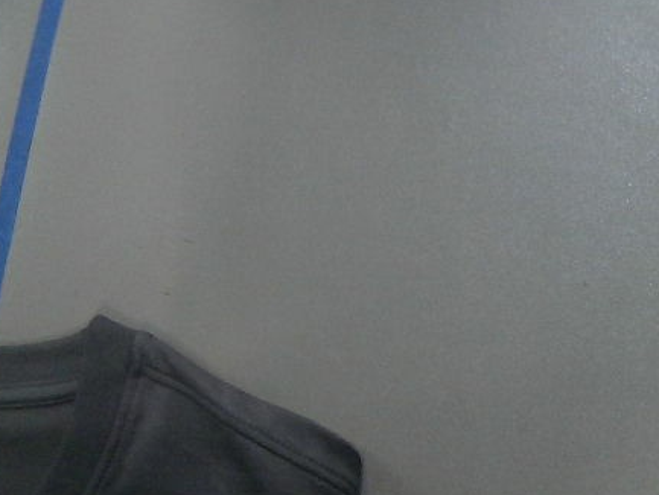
<question>Less than 42 centimeters between the lens and the point at (254, 191)? Write 1 for yes and 0 for no.</question>
<answer>1</answer>
<question>Can you tell if the point at (411, 192) is closer to the camera than the point at (22, 61)? Write 1 for yes and 0 for no.</question>
<answer>1</answer>
<question>What's the z-distance of the point at (646, 151) from the camera? Roughly is fine. Reply in plain English.</question>
<answer>The point at (646, 151) is at a depth of 24 centimeters.</answer>
<question>In this image, is the point at (58, 131) over 40 centimeters away from the camera? Write 1 for yes and 0 for no.</question>
<answer>0</answer>
<question>Of the point at (198, 133) and the point at (261, 460), which lies nearer to the camera? Reply in plain English.</question>
<answer>Of the two, the point at (198, 133) and the point at (261, 460), the one nearest the camera is the point at (261, 460).</answer>
<question>I need the actual distance from the point at (22, 61) to the point at (198, 133), not the on-screen one. Roughly is fine. Reply in plain English.</question>
<answer>The distance separating the point at (22, 61) and the point at (198, 133) is roughly 9 centimeters.</answer>
<question>how far away is the point at (254, 191) from the point at (646, 151)
Roughly is fine. Reply in plain English.</question>
<answer>The direct distance between the point at (646, 151) and the point at (254, 191) works out to 14 centimeters.</answer>
<question>Compute the norm of the vector from the point at (411, 192) to the point at (261, 460). Roughly is fine. Reply in plain English.</question>
<answer>The distance of the point at (411, 192) from the point at (261, 460) is about 11 centimeters.</answer>
